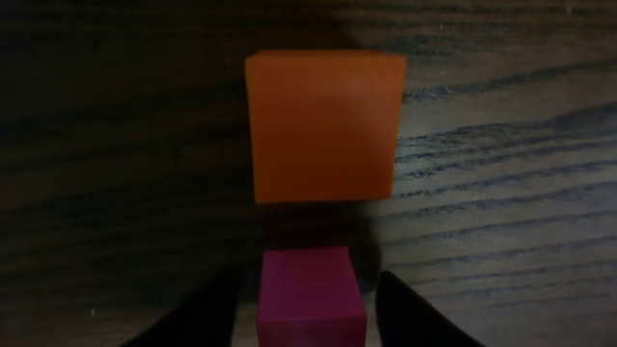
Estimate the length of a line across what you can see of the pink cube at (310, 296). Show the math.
True size ≈ 2.6 cm
Edge pixels: (258, 296), (362, 296)
Size in the image = 362 - 258 = 104 px
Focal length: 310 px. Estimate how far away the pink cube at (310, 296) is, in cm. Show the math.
Depth = focal length * true size / size in the image = 310 * 2.6 / 104 = 7.8 cm
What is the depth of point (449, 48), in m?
0.07
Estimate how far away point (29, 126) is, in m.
0.07
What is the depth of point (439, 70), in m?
0.07
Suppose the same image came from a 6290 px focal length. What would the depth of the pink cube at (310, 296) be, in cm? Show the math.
Depth = focal length * true size / size in the image = 6290 * 2.6 / 104 = 157.2 cm
